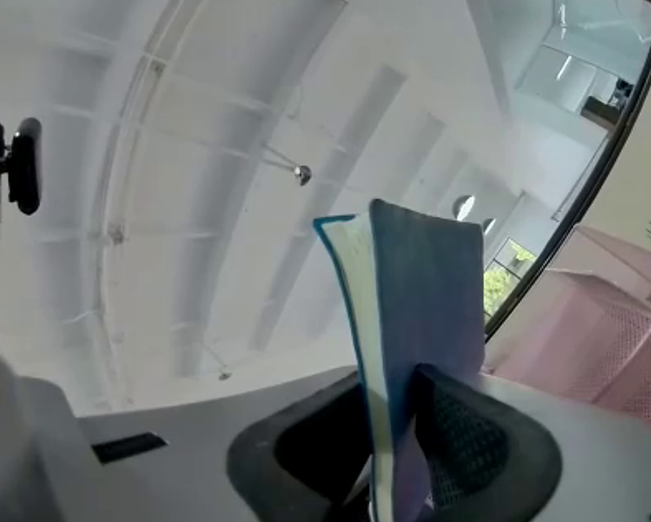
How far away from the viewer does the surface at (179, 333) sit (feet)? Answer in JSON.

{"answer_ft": 11.6}

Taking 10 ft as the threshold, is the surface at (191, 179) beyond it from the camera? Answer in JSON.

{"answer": false}

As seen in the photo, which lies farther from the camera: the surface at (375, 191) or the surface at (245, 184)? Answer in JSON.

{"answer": "surface at (375, 191)"}

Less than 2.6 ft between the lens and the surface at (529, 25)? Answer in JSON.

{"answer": false}

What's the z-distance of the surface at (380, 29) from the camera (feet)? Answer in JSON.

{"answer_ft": 6.4}

